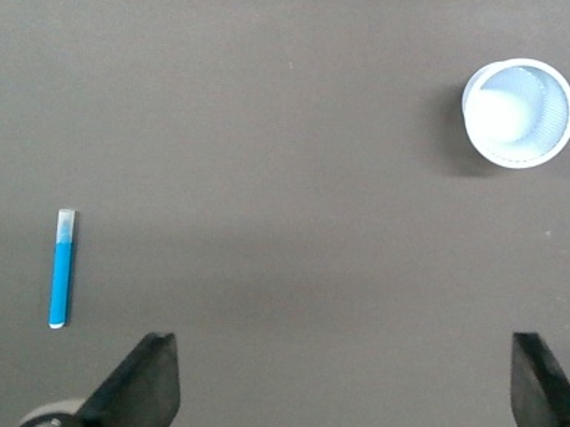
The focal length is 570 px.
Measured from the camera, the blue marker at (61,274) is 0.612 m away.
